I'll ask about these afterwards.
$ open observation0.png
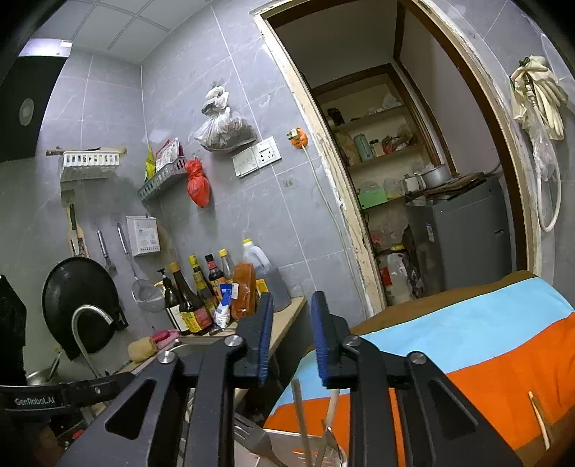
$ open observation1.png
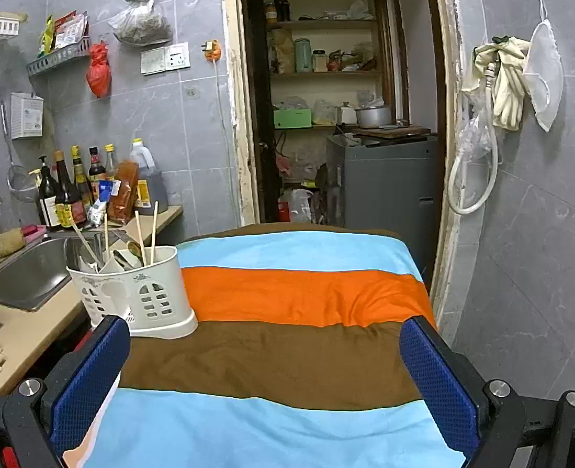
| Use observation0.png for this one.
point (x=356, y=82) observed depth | 156.0 centimeters |
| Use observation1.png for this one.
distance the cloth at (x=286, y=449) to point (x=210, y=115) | 93.1 centimeters |
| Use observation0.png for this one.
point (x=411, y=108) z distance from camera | 142.7 centimeters |
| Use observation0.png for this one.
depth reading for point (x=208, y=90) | 71.0 centimeters |
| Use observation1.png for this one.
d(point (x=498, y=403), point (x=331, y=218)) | 182.8 centimeters |
